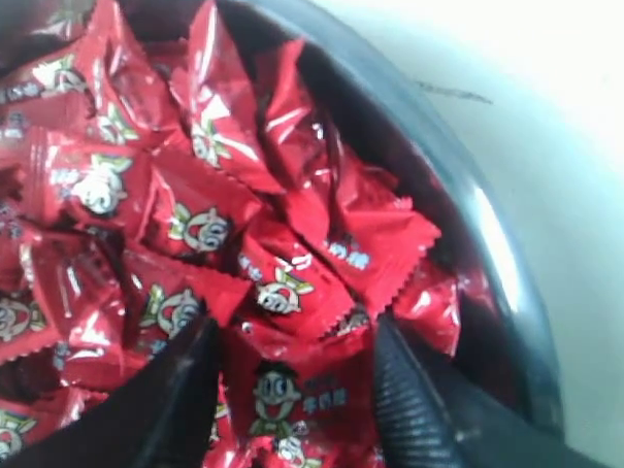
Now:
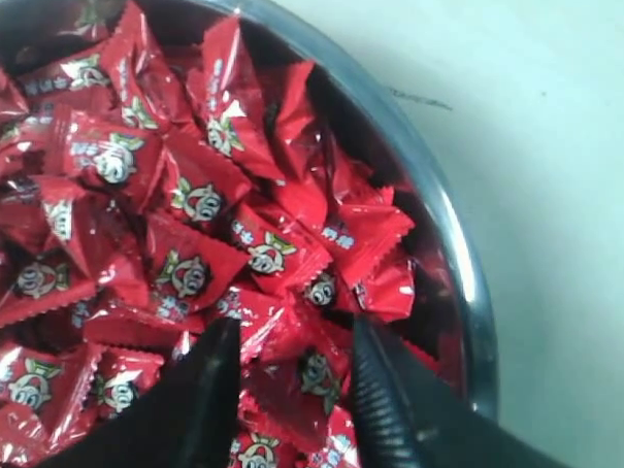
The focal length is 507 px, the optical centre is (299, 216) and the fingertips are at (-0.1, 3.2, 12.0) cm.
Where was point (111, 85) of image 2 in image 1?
[88, 90]
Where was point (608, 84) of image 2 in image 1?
out of view
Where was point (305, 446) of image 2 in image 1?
out of view
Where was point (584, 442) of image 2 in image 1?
out of view
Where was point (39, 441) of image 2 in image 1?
out of view
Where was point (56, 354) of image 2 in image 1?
[31, 403]
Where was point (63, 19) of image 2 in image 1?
[35, 16]
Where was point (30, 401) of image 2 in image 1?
[0, 460]
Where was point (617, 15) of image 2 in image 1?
out of view
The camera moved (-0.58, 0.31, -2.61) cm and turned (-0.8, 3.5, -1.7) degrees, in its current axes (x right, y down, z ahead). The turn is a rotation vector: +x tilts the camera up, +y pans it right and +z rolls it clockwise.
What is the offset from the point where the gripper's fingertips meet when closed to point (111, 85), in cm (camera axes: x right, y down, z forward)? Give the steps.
Same point in image 1: (88, 90)
Lens distortion: small
Without the rotation = (88, 90) rotated by (0.8, -3.5, 1.7) degrees = (54, 72)
Disparity in x = 54 - 111 = -57 px
Pixels from centre = 54 - 299 = -245 px
Depth = (focal length × move right - pixels from centre × move ahead) / disparity = (507 × (-0.58) - (-245) × (-2.61)) / (-57) = (-294.06 - 639.45) / (-57) = -933.51 / (-57) = 16.4 cm
Right of the camera = (x - centre x) × depth / focal length = (111 - 299) × 16.4 / 507 = -6.1 cm
Down from the camera = (y - centre y) × depth / focal length = (85 - 216) × 16.4 / 507 = -4.2 cm
From the fingertips = (right, down, depth) - fingertips = (-6.1, -4.2, 16.4) - (-0.1, 3.2, 12.0) = (-6.0, -7.4, 4.4) cm
Is that point where the fingertips would close? no
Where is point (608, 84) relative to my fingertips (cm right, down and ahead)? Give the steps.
Same point in image 1: out of view, so can't triangulate
Depth by eye ≈ 15.8 cm
Right of the camera = (x - centre x) × depth / focal length = (608 - 299) × 15.8 / 507 = 9.6 cm
Down from the camera = (y - centre y) × depth / focal length = (84 - 216) × 15.8 / 507 = -4.1 cm
From the fingertips = (right, down, depth) - fingertips = (9.6, -4.1, 15.8) - (-0.1, 3.2, 12.0) = (9.7, -7.3, 3.8) cm
Is that point where the fingertips would close? no
